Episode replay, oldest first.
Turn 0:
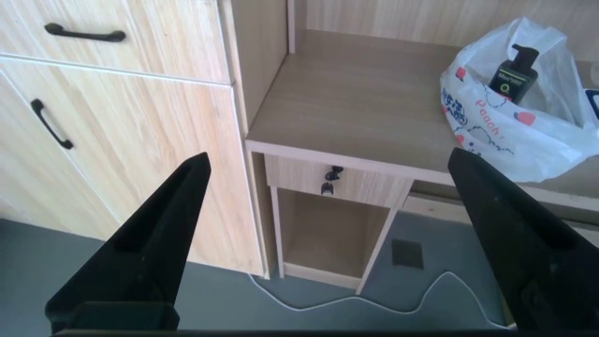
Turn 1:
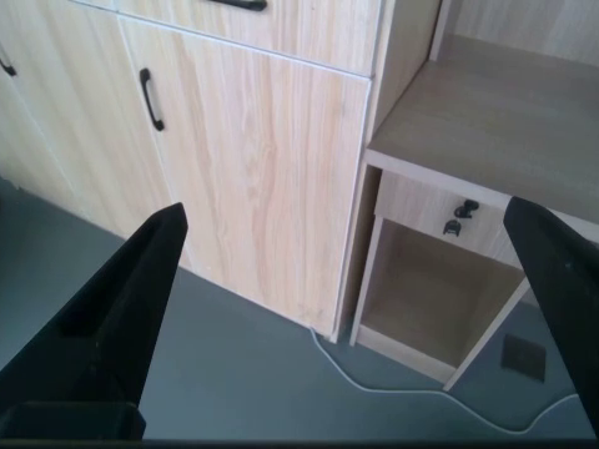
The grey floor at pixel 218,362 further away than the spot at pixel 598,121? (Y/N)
Y

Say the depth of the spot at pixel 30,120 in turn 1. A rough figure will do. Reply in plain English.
From the lens, the spot at pixel 30,120 in turn 1 is about 1027mm away.

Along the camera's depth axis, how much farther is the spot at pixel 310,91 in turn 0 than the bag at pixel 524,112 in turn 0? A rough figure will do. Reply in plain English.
Along the optical axis, the spot at pixel 310,91 in turn 0 is offset behind the bag at pixel 524,112 in turn 0 by 167mm.

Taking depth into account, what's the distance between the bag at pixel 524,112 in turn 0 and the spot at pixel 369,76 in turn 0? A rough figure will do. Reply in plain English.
The bag at pixel 524,112 in turn 0 and the spot at pixel 369,76 in turn 0 sit about 297mm from each other.

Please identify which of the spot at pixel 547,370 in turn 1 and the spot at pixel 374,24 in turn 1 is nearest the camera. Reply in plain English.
Checking the spot at pixel 547,370 in turn 1 against the spot at pixel 374,24 in turn 1, the one with less depth is the spot at pixel 374,24 in turn 1.

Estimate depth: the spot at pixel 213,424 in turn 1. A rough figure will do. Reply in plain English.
The camera is separated from the spot at pixel 213,424 in turn 1 by 967mm.

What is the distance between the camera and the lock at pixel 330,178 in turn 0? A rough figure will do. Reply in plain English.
The camera is separated from the lock at pixel 330,178 in turn 0 by 547mm.

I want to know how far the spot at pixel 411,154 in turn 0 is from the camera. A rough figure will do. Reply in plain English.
The photo places the spot at pixel 411,154 in turn 0 at a depth of 522mm.

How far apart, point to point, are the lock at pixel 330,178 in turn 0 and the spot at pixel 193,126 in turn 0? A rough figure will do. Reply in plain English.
The distance of the lock at pixel 330,178 in turn 0 from the spot at pixel 193,126 in turn 0 is about 255mm.

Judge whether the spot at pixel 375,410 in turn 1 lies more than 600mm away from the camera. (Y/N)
Y

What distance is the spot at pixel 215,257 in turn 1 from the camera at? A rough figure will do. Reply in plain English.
Measured from the camera, the spot at pixel 215,257 in turn 1 is 1021mm away.

